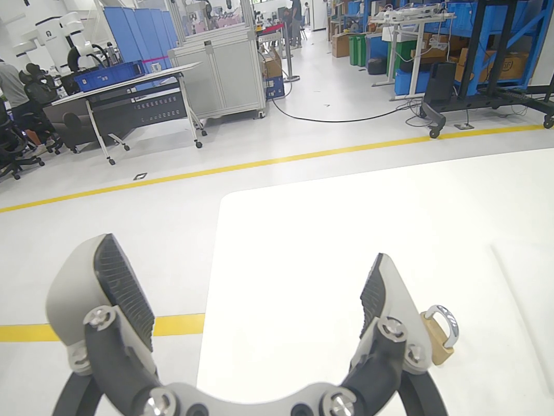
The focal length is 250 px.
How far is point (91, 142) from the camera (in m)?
3.740
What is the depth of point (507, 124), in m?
1.908
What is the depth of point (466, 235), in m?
0.346
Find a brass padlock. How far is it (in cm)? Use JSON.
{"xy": [442, 344], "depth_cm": 24.2}
